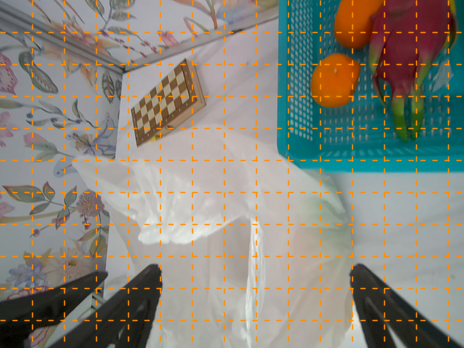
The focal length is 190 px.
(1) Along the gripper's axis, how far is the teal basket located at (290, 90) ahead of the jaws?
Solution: About 237 millimetres.
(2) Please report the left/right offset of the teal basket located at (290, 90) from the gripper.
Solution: Right 57 millimetres.
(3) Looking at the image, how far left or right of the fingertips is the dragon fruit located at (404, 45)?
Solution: Right 182 millimetres.
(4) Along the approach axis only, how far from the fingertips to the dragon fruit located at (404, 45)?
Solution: About 201 millimetres.
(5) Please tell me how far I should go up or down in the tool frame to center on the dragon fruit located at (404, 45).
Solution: Up 102 millimetres.
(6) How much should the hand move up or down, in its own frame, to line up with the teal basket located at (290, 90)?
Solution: Up 50 millimetres.
